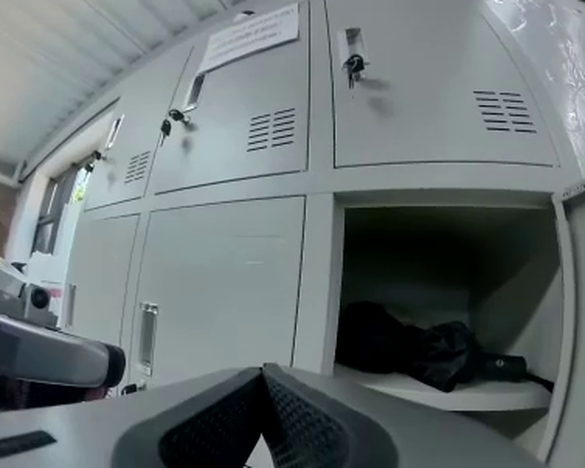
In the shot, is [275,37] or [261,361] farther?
[275,37]

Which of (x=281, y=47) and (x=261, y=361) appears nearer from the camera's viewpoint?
(x=261, y=361)

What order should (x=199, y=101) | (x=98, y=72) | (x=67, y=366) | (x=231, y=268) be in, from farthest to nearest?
(x=98, y=72), (x=199, y=101), (x=231, y=268), (x=67, y=366)

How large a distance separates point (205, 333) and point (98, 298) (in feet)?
0.90

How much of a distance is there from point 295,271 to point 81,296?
471 millimetres

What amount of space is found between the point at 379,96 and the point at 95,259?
55.8cm

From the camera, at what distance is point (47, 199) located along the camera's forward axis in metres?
2.28

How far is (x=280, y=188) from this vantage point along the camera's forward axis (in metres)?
0.27

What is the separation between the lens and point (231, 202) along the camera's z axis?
29.1cm

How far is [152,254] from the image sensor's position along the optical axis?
316mm

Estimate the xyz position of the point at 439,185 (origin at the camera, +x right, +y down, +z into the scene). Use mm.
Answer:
(146, -49, 215)

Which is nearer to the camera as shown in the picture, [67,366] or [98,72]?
[67,366]

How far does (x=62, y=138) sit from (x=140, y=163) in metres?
2.69

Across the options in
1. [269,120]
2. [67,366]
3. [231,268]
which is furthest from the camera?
[269,120]

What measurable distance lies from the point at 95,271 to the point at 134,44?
6.066ft

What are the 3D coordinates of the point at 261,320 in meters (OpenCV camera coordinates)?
(-0.032, 0.091, 0.236)

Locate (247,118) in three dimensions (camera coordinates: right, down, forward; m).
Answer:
(-0.063, -0.170, 0.322)

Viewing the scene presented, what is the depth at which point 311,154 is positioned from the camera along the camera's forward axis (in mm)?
270

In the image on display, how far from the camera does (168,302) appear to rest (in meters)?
0.28

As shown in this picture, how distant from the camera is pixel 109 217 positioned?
0.39m

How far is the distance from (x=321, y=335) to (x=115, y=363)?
0.17m

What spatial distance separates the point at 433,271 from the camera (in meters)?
0.54

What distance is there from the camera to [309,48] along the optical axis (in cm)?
32.5
